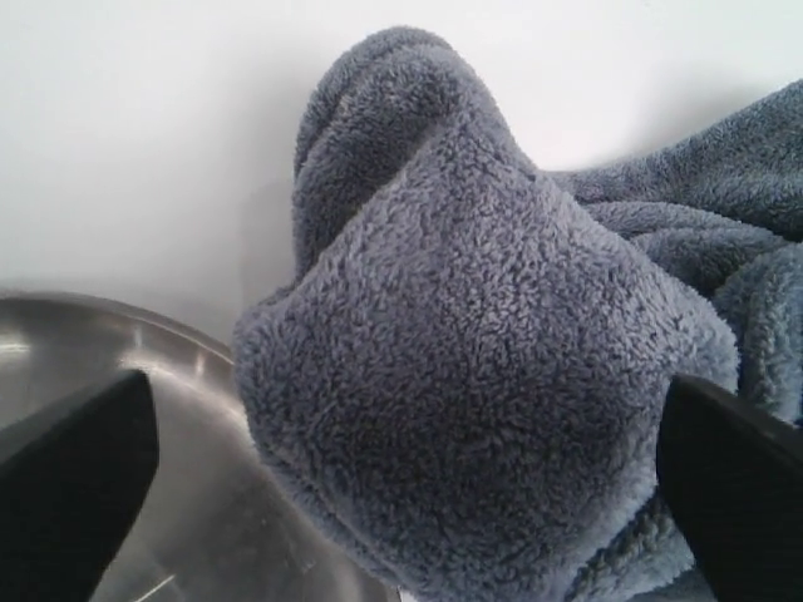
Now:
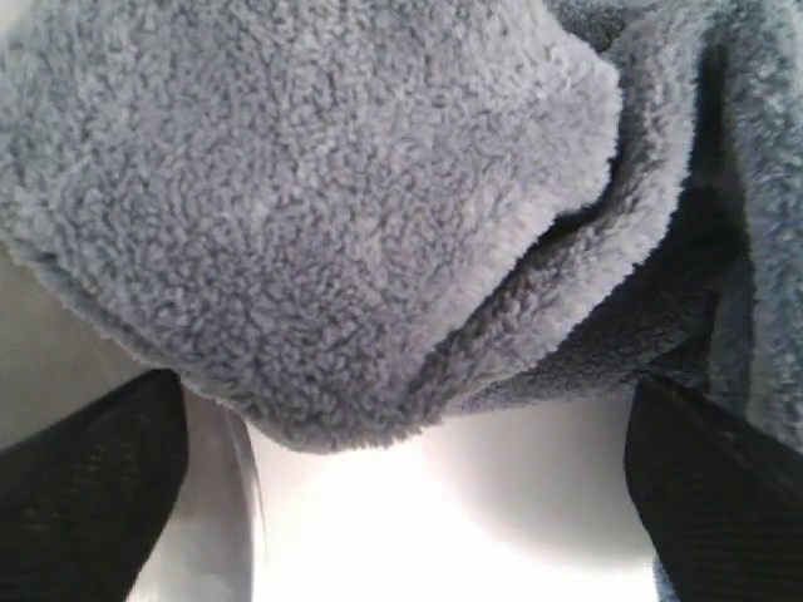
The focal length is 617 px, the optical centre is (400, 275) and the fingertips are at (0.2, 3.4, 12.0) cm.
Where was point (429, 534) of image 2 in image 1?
out of view
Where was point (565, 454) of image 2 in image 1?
out of view
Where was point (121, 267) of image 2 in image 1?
[351, 485]
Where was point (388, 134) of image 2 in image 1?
[550, 387]
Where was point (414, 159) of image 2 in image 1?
[570, 407]
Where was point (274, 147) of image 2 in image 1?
[464, 396]
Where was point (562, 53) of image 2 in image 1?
[688, 323]
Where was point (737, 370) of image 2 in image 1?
out of view
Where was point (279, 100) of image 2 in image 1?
[469, 361]
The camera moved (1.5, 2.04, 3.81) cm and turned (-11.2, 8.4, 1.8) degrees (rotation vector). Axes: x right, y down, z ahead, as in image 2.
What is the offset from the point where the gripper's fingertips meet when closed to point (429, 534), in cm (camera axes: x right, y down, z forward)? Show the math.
Same point in image 1: out of view, so can't triangulate
Estimated depth ≈ 19.5 cm
Right of the camera = (x − centre x) × depth ÷ focal length = (429 − 400) × 19.5 ÷ 617 = 0.9 cm
Down from the camera = (y − centre y) × depth ÷ focal length = (534 − 275) × 19.5 ÷ 617 = 8.2 cm
From the fingertips = (right, down, depth) − fingertips = (0.9, 8.2, 19.5) − (0.2, 3.4, 12.0) = (0.7, 4.8, 7.5) cm
If I closed now, would that point be between the fingertips? no
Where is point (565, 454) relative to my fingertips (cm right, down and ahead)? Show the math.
Same point in image 1: out of view, so can't triangulate
Estimated depth ≈ 21.0 cm
Right of the camera = (x − centre x) × depth ÷ focal length = (565 − 400) × 21.0 ÷ 617 = 5.6 cm
Down from the camera = (y − centre y) × depth ÷ focal length = (454 − 275) × 21.0 ÷ 617 = 6.1 cm
From the fingertips = (right, down, depth) − fingertips = (5.6, 6.1, 21.0) − (0.2, 3.4, 12.0) = (5.4, 2.7, 9.0) cm
If I closed now, would that point be between the fingertips? no
